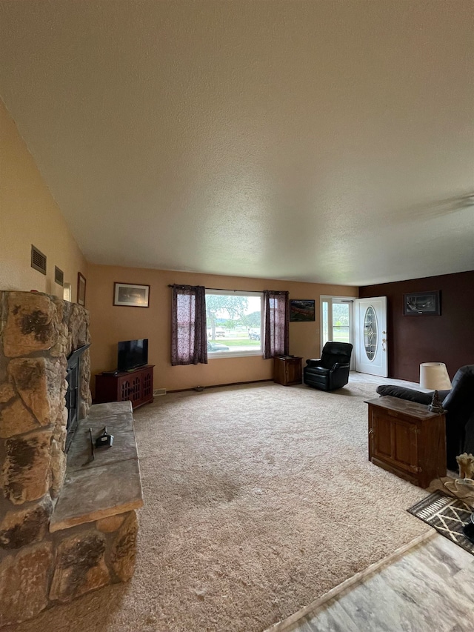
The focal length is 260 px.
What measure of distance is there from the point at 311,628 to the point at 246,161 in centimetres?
236

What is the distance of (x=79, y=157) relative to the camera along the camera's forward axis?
150cm

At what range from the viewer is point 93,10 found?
0.78 metres

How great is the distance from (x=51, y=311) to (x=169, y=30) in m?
1.27

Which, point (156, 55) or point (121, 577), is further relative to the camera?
point (121, 577)

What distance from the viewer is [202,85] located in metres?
1.04

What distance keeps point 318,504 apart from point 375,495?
48cm

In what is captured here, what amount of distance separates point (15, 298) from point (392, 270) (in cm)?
550

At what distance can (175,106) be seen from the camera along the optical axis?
3.75ft

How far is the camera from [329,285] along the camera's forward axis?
6750 millimetres

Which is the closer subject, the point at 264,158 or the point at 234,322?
the point at 264,158

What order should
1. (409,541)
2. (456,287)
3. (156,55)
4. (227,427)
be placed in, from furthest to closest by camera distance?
(456,287)
(227,427)
(409,541)
(156,55)

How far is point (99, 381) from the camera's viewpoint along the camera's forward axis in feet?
12.3

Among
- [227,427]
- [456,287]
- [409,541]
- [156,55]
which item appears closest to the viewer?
[156,55]

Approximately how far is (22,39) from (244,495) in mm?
2713

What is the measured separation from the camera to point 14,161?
1264 mm

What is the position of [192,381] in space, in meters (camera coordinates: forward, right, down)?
(5.12, -0.88, 1.29)

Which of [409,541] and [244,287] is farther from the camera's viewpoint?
[244,287]

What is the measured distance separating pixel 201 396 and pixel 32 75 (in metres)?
4.42

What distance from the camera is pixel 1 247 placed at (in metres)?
1.18

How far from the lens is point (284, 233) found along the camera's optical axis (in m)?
2.80

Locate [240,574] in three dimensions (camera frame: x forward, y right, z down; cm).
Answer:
(138, 2, 138)

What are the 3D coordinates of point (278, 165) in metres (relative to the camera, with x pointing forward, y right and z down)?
(1.59, 0.26, -0.93)
